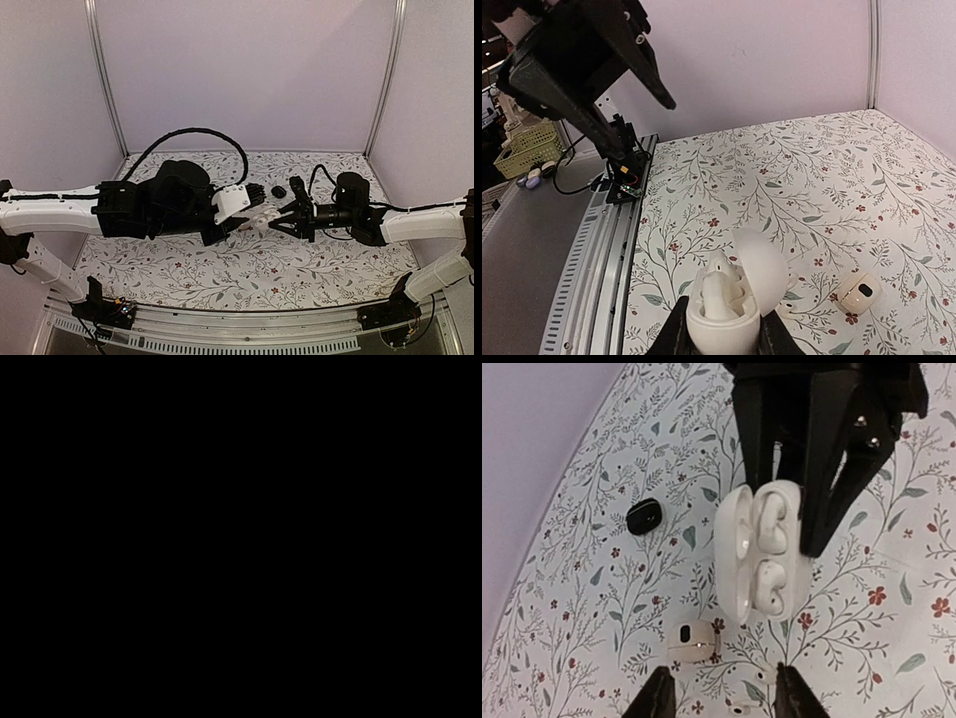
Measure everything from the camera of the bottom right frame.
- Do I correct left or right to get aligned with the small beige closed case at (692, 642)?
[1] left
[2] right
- [1]
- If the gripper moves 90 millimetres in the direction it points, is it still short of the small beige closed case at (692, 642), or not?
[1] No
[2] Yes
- [2]
